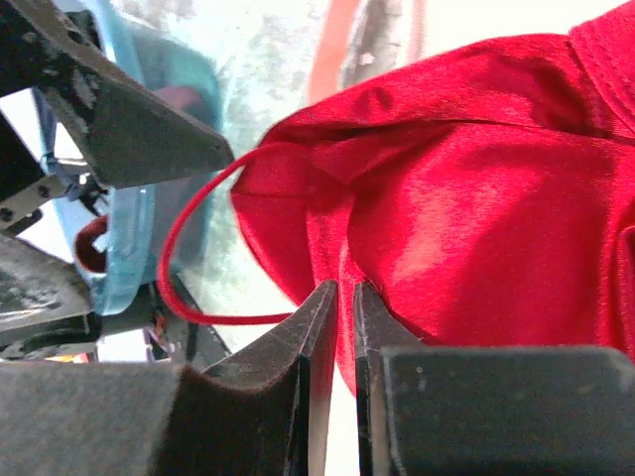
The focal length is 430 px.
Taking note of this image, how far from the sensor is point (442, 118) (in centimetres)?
12.6

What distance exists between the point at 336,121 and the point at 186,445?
123 mm

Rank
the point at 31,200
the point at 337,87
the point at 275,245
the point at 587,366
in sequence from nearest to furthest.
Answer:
the point at 587,366 → the point at 275,245 → the point at 31,200 → the point at 337,87

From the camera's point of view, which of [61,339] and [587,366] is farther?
[61,339]

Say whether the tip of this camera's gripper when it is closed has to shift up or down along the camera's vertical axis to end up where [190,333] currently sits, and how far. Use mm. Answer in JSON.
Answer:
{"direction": "down", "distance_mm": 75}

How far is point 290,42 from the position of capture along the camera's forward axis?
267 mm

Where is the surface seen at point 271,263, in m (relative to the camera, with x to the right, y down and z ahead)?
(-0.018, 0.010, 0.178)

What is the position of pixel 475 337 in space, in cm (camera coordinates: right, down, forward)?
(4.6, 2.9, 12.1)

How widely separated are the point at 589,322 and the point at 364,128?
0.091 metres

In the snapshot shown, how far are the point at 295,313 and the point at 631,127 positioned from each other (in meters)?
0.093

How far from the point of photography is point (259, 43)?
11.65 inches

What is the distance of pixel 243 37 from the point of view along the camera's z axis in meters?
0.312

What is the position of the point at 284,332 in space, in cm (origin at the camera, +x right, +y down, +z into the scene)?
(-0.7, 2.1, 9.7)

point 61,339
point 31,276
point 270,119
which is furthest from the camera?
point 61,339

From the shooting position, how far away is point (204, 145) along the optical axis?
0.185 metres

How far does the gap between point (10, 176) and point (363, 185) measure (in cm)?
15.8

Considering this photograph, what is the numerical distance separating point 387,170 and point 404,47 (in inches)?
3.26

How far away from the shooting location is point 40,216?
20.7 centimetres

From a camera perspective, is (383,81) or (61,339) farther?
(61,339)

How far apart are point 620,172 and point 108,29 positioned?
0.291m

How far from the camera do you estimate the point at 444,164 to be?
12.8cm

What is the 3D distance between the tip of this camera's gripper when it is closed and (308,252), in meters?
0.029

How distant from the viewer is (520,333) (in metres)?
0.116

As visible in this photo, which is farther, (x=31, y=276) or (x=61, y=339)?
(x=61, y=339)

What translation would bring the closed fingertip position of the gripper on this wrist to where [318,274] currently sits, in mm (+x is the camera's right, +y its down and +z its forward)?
(-9, -4, 20)

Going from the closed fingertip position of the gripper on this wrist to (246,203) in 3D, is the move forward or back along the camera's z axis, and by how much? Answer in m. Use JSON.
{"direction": "forward", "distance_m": 0.032}

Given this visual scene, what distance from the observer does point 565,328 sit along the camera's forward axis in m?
0.110
